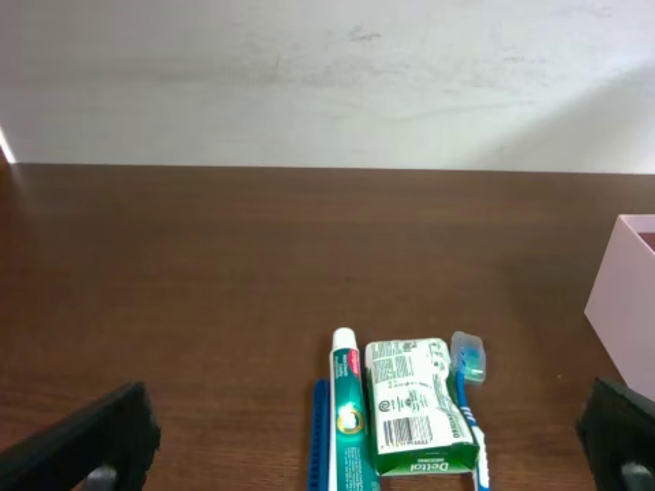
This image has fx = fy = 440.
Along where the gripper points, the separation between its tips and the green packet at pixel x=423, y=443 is nine centimetres.
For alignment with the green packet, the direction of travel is right.
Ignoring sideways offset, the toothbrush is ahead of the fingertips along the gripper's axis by nineteen centimetres.
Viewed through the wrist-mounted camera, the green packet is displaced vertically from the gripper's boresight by twelve centimetres down.
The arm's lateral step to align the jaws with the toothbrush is seven centimetres right.
